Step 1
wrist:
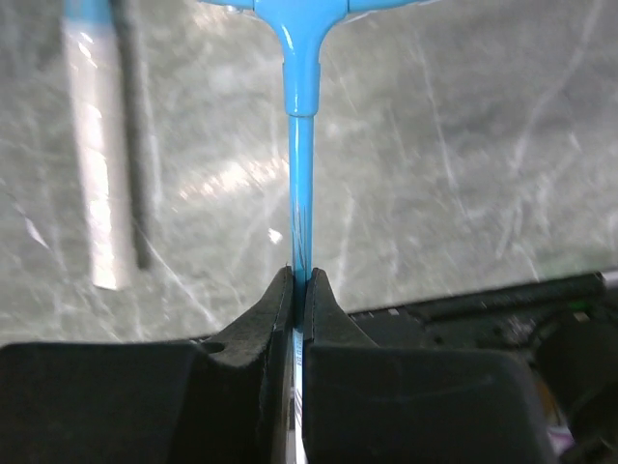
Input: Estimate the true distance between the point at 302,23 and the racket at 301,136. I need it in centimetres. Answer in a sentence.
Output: The distance from the point at 302,23 to the racket at 301,136 is 2.7 centimetres.
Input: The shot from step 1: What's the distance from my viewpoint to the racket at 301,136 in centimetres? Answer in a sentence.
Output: Measured from the camera, the racket at 301,136 is 10.3 centimetres away.
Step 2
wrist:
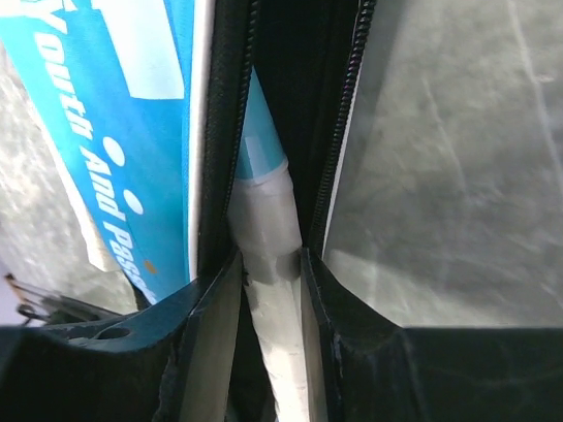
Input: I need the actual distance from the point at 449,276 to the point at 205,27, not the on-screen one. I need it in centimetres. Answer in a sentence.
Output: The distance from the point at 449,276 to the point at 205,27 is 10.2 centimetres.
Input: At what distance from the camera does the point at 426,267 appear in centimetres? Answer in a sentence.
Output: The distance between the lens and the point at 426,267 is 13.4 centimetres.
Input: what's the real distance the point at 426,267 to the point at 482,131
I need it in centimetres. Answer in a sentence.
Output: A string stretched from the point at 426,267 to the point at 482,131 would measure 5.2 centimetres.
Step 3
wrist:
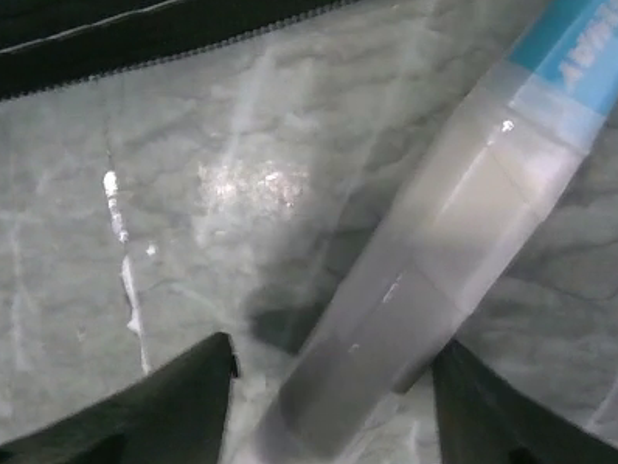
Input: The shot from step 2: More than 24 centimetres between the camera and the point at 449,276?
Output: No.
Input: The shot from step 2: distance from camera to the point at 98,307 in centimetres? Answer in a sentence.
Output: From the lens, the point at 98,307 is about 43.9 centimetres away.
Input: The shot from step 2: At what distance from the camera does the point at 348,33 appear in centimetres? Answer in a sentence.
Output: Seen from the camera, the point at 348,33 lies at a depth of 10.5 centimetres.
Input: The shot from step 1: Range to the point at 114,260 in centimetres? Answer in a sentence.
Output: Seen from the camera, the point at 114,260 lies at a depth of 25.2 centimetres.
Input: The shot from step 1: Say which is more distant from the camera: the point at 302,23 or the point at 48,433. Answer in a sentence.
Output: Looking at the point at 302,23 and the point at 48,433, the one further back is the point at 302,23.
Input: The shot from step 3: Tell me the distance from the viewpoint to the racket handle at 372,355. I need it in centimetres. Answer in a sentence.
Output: Looking through the camera, the racket handle at 372,355 is about 12.6 centimetres away.
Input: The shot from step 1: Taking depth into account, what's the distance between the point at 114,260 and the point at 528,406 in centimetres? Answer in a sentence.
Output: The actual distance between the point at 114,260 and the point at 528,406 is close to 26.8 centimetres.
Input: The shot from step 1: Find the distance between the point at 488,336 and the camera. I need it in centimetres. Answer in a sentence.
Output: The range from the camera to the point at 488,336 is 26.6 centimetres.
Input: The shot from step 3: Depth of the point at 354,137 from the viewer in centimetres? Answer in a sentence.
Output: Looking through the camera, the point at 354,137 is about 13.5 centimetres away.
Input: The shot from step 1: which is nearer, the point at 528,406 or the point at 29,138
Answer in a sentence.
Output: Looking at the point at 528,406 and the point at 29,138, the camera sits closer to the point at 528,406.
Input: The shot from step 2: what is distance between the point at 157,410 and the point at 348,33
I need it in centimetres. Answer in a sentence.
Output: The point at 348,33 lies at a distance from the point at 157,410 of about 9.6 centimetres.
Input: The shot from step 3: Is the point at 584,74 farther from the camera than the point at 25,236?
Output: No.
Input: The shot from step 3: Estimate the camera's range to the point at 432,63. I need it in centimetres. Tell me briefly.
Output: The scene depth at the point at 432,63 is 12.6 centimetres.
